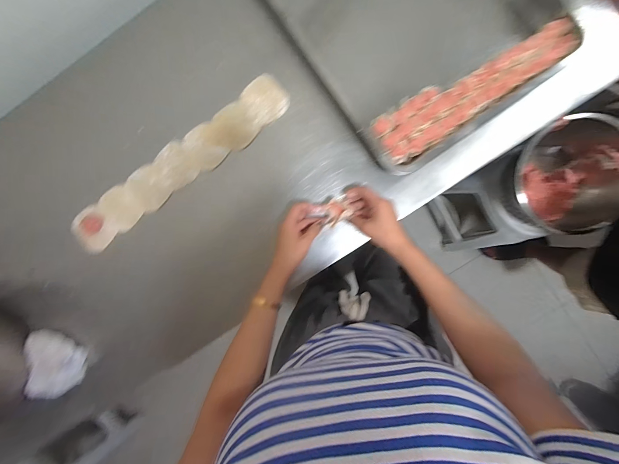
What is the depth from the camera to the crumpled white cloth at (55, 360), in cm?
53.2
